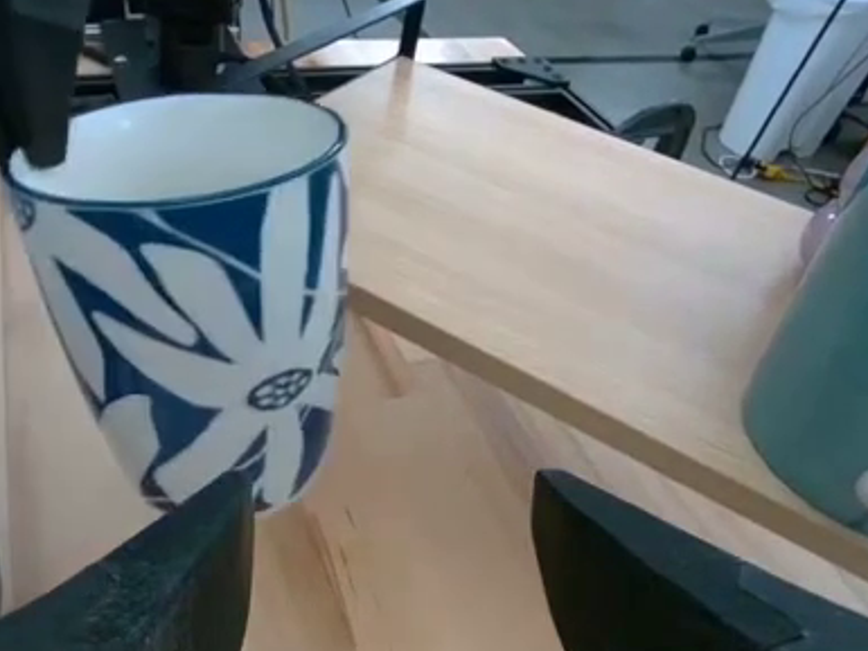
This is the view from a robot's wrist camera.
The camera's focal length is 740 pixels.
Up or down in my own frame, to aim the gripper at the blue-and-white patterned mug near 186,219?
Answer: up
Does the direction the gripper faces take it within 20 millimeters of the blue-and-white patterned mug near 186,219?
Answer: no
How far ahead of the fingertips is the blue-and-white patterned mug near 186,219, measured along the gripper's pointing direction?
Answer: roughly 61 millimeters
